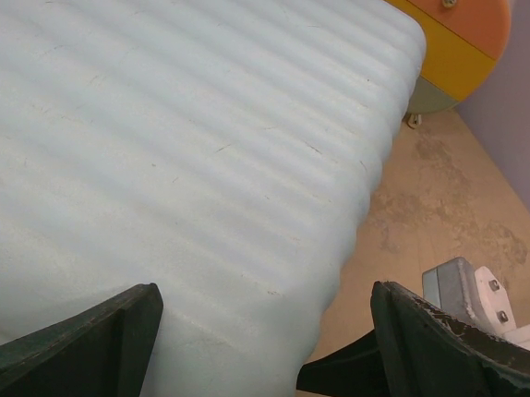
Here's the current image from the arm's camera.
Q1. How far forward along the gripper's axis does the luggage at (x=149, y=165) sit relative to the gripper's fingertips?
(a) 26.2 cm
(b) 6.4 cm
(c) 12.9 cm
(d) 53.1 cm
A1. (b) 6.4 cm

Q2. Should you shift left or right to be lined up with the luggage at (x=149, y=165)?
(a) left
(b) right
A2. (a) left

